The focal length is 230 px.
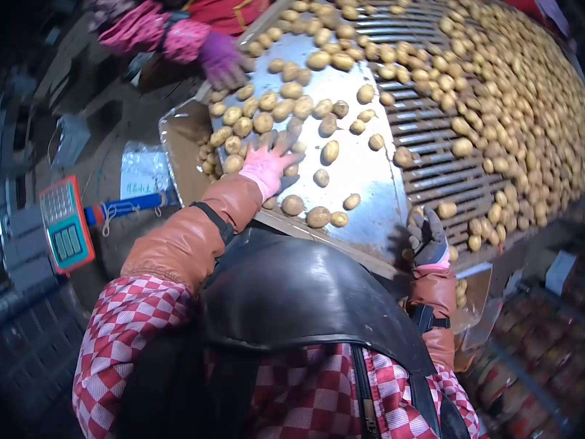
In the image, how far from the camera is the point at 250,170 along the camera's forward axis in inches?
17.71

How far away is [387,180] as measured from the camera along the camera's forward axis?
1.750 feet

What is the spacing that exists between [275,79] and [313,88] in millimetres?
102

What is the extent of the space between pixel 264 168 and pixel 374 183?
278 millimetres

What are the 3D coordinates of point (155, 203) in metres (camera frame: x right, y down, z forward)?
(-0.617, -0.073, 0.878)

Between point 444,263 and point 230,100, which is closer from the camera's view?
point 444,263

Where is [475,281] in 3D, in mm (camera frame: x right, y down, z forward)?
(671, 231, 604)

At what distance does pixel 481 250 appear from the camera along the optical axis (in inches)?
20.08

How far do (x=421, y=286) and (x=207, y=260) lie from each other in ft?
1.308

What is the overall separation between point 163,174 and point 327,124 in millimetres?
1002

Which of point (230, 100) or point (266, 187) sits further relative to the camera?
point (230, 100)

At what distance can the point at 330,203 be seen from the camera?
55.0cm

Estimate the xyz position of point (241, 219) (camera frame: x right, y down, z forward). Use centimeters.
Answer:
(-9.1, 0.0, 39.8)

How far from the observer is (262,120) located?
0.485 metres

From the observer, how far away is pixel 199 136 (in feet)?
2.714

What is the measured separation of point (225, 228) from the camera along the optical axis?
1.259 feet

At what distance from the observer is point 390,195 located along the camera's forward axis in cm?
53.7

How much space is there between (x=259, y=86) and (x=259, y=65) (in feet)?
0.221

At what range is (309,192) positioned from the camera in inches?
21.72

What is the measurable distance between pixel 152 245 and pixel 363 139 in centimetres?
50.2
